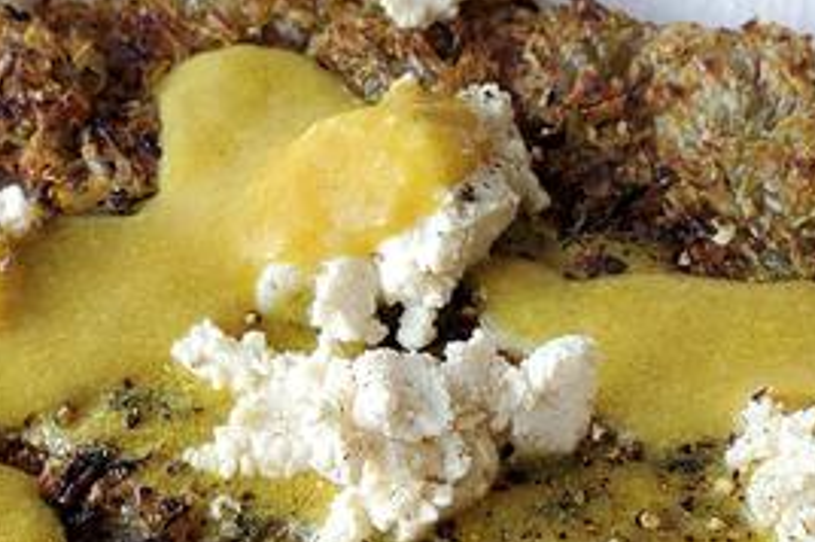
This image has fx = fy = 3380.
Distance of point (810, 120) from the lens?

~0.450 meters.

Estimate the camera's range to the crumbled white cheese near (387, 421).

~0.413 meters.

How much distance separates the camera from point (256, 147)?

~0.457 meters.

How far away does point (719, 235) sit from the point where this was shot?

~0.445 meters.

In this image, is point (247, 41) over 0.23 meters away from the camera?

Yes.

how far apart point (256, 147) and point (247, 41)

~0.022 meters.

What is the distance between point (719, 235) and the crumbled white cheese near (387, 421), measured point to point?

~0.062 meters.

